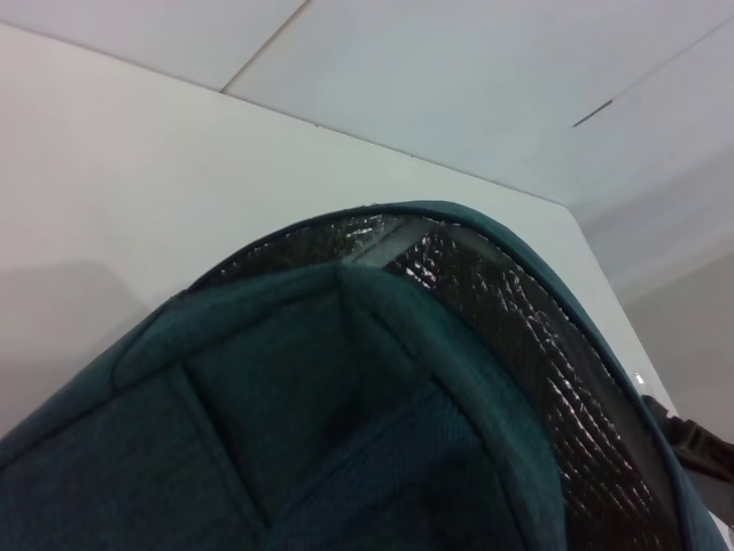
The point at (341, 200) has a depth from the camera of 53.2 centimeters.
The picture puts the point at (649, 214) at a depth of 106.0 centimeters.
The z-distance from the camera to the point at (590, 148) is 76.9 centimeters.
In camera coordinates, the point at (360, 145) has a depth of 59.3 centimeters.
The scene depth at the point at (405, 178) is 62.8 centimeters.
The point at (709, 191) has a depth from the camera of 104.8 centimeters.
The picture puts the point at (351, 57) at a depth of 49.2 centimeters.
